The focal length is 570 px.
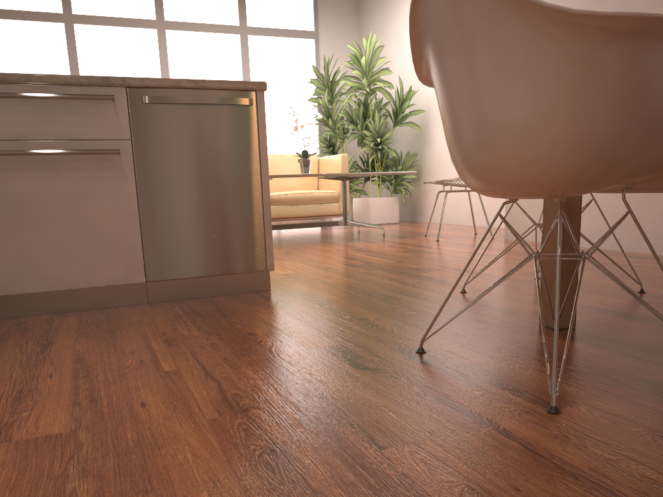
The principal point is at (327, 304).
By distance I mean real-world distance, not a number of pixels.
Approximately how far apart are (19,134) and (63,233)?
39 centimetres

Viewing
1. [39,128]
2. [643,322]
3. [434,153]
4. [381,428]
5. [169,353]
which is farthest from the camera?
[434,153]

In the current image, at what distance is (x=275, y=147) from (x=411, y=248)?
4.15 meters

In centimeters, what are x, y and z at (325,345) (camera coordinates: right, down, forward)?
(0, 12, 166)

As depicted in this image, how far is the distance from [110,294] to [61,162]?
0.54 metres

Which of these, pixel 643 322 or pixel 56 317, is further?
pixel 56 317

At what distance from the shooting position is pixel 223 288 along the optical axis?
2517mm

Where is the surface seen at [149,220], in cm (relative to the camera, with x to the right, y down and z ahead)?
(-72, -34, 233)

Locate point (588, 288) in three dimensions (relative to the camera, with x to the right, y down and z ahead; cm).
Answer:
(108, -6, 235)

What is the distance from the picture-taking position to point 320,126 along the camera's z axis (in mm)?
7848

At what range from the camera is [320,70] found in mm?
7732

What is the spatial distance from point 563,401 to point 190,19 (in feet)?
23.7

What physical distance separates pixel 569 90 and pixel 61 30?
22.9 ft

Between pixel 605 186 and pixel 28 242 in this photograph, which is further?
pixel 28 242

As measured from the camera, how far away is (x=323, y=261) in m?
3.57

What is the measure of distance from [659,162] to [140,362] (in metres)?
1.34

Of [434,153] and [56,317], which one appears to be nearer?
[56,317]

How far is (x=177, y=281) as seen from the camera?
243 centimetres

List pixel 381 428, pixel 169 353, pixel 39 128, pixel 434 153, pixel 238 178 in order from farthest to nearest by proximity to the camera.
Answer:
1. pixel 434 153
2. pixel 238 178
3. pixel 39 128
4. pixel 169 353
5. pixel 381 428

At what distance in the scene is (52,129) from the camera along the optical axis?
215 centimetres

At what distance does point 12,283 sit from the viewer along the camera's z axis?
2.18m

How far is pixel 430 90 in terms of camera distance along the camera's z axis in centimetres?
642

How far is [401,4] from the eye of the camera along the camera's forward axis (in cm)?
677
